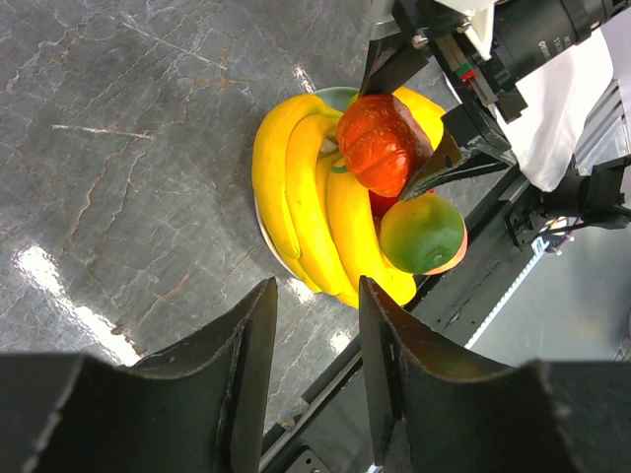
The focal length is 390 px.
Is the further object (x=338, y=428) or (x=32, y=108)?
(x=338, y=428)

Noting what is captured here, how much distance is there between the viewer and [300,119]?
0.314 m

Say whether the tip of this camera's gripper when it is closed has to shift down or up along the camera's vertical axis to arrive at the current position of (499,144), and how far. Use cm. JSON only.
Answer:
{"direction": "up", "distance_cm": 6.6}

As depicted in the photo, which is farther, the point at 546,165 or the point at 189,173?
the point at 546,165

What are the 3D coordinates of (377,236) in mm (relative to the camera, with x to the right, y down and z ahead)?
(50, -1, 348)

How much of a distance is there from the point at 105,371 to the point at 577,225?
0.752 metres

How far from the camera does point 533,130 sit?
0.560 metres

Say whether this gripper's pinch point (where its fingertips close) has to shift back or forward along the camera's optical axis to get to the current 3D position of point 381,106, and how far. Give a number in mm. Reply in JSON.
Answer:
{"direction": "forward", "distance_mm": 120}

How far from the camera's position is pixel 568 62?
0.535 m

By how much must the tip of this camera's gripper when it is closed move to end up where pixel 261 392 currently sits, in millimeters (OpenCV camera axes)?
(-15, 26, -38)

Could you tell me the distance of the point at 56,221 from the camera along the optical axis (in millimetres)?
284

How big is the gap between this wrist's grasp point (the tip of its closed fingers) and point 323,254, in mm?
166

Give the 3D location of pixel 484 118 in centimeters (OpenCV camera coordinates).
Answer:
(7.7, -5.6, 18.1)

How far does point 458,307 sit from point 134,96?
1.499 feet

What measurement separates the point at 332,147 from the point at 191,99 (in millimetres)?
126

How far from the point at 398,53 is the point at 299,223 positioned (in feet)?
0.455

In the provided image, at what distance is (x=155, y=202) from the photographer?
319mm

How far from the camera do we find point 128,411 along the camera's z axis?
4.2 centimetres

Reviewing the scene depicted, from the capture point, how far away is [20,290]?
27.7 cm

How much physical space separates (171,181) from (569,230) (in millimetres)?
630

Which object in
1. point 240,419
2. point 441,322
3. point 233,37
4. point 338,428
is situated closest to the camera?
point 240,419

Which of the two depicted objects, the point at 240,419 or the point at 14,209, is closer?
the point at 240,419

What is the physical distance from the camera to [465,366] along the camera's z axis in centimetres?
7.2

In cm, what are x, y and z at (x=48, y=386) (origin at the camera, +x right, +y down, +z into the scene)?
(-2.3, 1.2, 3.2)

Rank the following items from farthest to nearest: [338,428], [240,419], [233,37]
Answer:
1. [338,428]
2. [233,37]
3. [240,419]

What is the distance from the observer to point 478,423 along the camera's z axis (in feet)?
0.149

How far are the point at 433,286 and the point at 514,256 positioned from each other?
0.170 m
